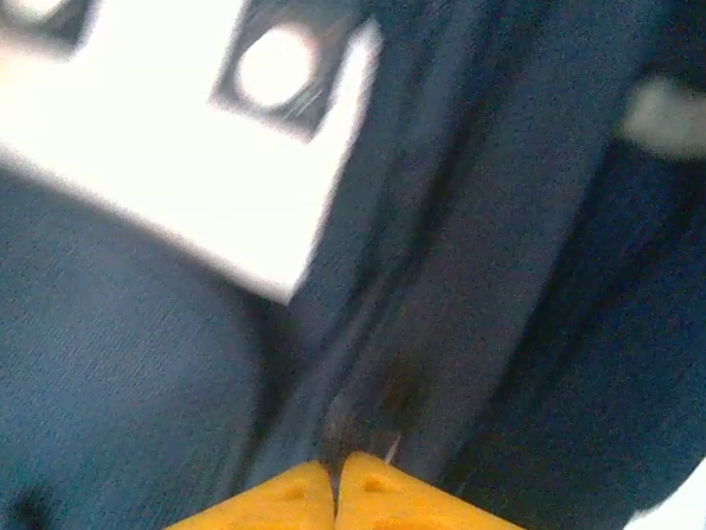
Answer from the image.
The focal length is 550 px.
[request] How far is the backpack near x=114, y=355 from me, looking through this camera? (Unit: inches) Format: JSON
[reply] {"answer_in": 4.5}
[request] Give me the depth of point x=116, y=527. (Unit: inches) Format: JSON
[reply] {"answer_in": 4.5}
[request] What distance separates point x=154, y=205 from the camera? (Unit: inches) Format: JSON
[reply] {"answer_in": 4.6}
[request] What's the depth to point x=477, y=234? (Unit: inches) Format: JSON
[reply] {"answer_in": 4.4}
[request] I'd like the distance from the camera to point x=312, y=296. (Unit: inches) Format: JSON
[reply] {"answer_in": 4.5}
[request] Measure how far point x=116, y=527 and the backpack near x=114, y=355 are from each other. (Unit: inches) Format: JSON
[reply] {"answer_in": 1.5}
